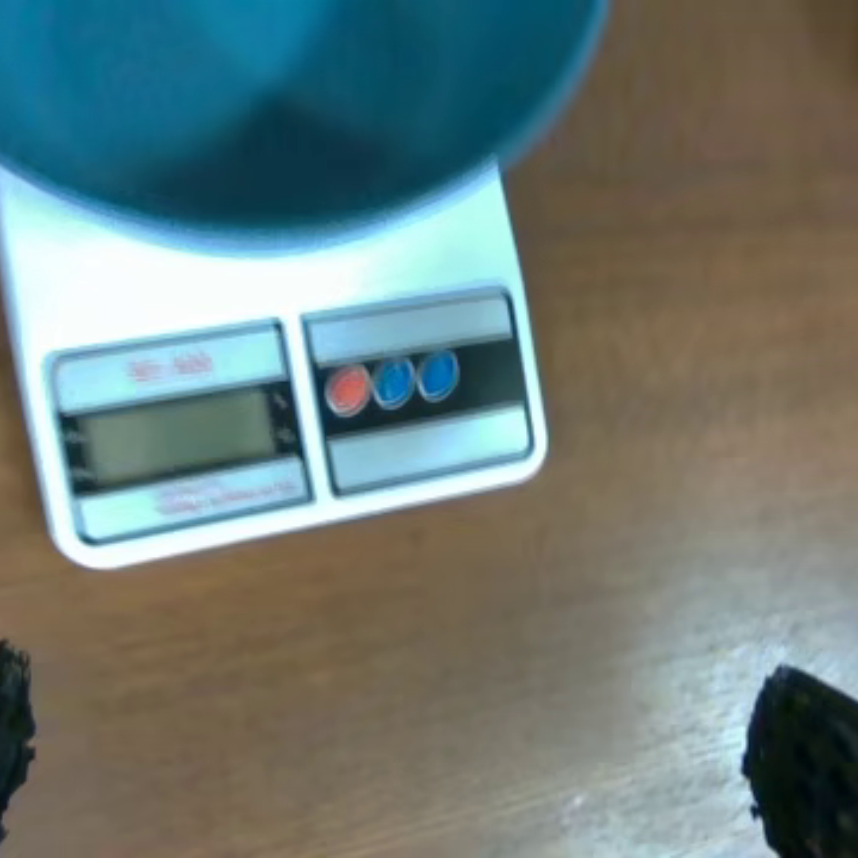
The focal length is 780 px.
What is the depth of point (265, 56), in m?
0.227
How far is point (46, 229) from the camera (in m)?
0.220
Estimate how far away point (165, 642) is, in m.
0.237
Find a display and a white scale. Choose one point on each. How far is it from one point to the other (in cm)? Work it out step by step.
Display: pixel (156, 439), depth ≈ 22.5 cm
White scale: pixel (272, 392), depth ≈ 23.3 cm
Difference across the image ≈ 3.6 cm
Depth difference = 23.3 − 22.5 = 0.8 cm
Distance = √(difference across the image² + depth difference²) = √(3.6² + 0.8²) = 3.7 cm
